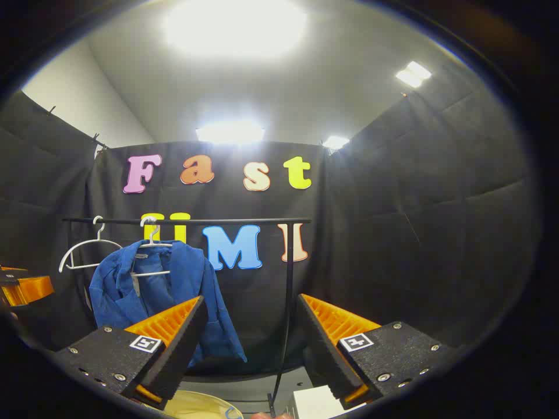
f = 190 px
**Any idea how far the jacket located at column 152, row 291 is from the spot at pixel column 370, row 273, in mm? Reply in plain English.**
The estimated distance from the spot at pixel column 370, row 273 to the jacket located at column 152, row 291 is 950 mm.

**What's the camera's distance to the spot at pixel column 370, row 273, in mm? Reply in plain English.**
Along the camera's viewing axis, the spot at pixel column 370, row 273 is 831 mm out.

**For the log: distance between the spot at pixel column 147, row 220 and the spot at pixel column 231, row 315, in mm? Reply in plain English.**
The segment joining the spot at pixel column 147, row 220 and the spot at pixel column 231, row 315 has a length of 833 mm.

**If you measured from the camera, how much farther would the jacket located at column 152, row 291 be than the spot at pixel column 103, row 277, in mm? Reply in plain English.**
The depth of the jacket located at column 152, row 291 exceeds that of the spot at pixel column 103, row 277 by 119 mm.

